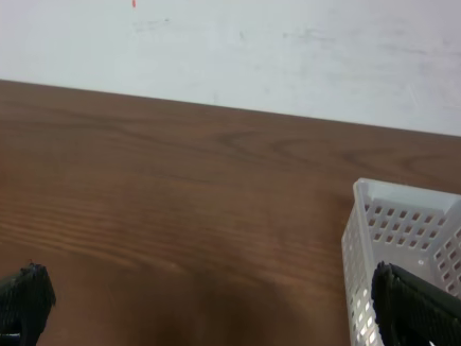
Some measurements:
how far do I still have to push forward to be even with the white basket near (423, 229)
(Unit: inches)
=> It's 9.4 inches.
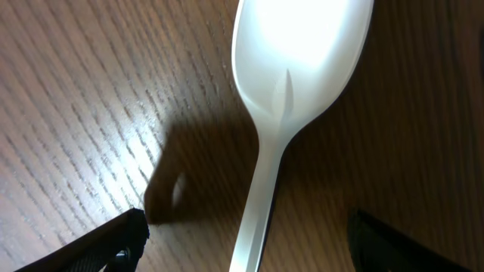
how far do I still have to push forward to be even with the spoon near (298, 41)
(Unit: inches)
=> It's 0.6 inches.
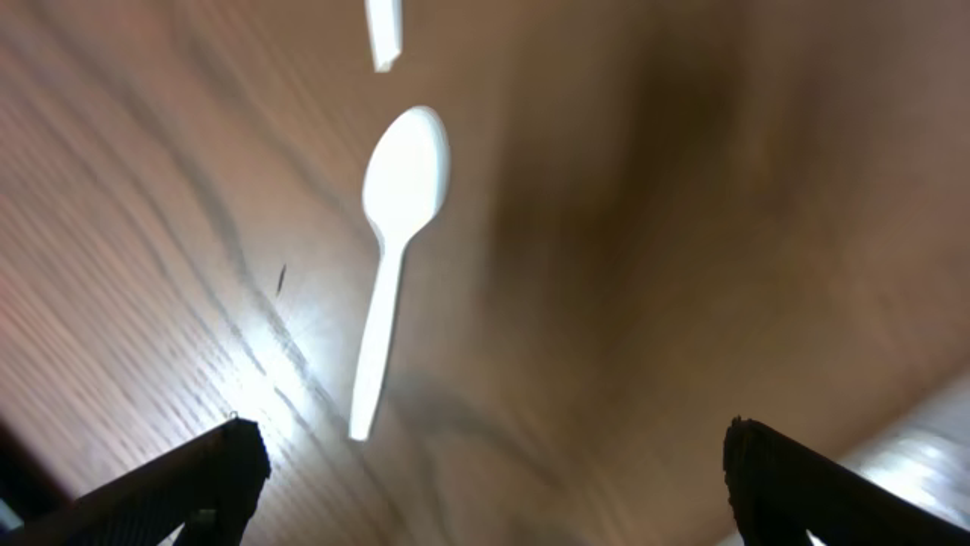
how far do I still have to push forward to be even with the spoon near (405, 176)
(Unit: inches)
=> It's 6.6 inches.
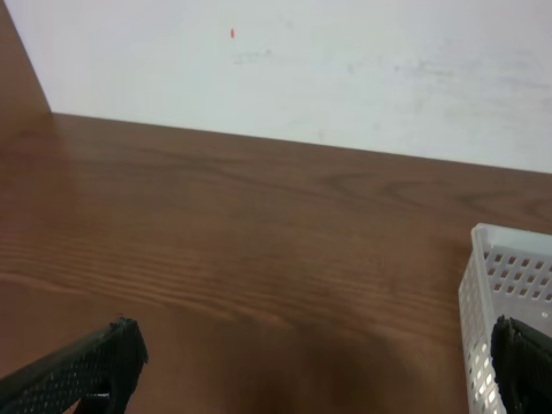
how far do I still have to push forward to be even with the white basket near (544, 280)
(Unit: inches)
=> It's 9.4 inches.
